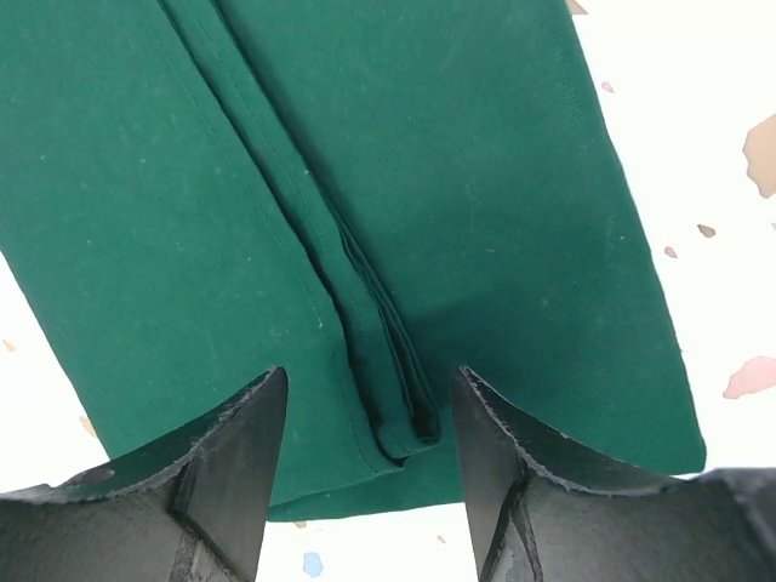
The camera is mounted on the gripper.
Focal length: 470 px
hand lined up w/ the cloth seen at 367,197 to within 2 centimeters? no
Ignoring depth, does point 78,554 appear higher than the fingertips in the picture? no
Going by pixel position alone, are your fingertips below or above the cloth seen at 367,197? below
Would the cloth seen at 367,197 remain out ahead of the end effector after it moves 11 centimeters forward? no
